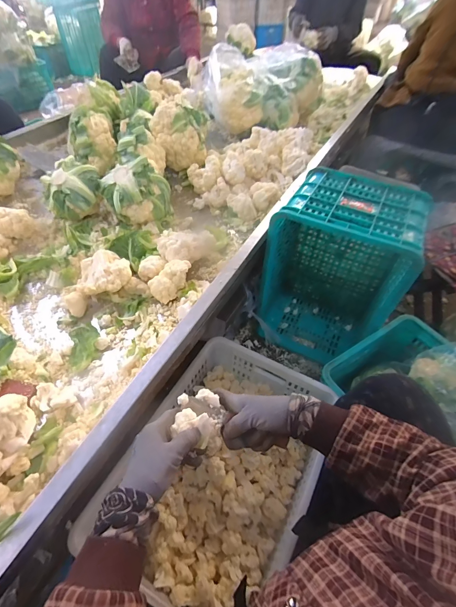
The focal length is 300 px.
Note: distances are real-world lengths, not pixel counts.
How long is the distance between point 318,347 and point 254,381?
1.276ft

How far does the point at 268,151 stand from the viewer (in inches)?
42.79

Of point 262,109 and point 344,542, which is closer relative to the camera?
point 344,542

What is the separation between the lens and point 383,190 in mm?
857

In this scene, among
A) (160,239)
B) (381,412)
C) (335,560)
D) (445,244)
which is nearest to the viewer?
(335,560)

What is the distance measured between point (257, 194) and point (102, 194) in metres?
0.47

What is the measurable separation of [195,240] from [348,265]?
2.064 feet

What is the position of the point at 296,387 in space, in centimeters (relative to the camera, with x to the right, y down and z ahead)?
(17.5, 21.6, 73.8)

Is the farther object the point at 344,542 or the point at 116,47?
the point at 116,47

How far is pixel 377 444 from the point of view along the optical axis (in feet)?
1.21

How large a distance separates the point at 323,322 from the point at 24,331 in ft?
3.24

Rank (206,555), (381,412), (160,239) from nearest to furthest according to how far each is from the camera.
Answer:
1. (381,412)
2. (206,555)
3. (160,239)

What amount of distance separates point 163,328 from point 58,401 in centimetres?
23.7

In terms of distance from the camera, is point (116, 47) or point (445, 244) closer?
point (445, 244)

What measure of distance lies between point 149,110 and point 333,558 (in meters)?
1.43

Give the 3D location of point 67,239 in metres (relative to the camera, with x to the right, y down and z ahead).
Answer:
(-0.446, -0.173, 0.832)

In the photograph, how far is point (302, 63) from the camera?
4.411ft

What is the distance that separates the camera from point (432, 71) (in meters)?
1.97

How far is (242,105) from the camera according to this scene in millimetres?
1290

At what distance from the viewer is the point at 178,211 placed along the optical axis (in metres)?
1.02

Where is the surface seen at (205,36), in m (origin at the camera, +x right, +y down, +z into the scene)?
(-0.164, -1.881, 2.223)

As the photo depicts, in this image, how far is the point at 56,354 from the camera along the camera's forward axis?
610 millimetres

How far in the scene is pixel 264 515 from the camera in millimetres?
601
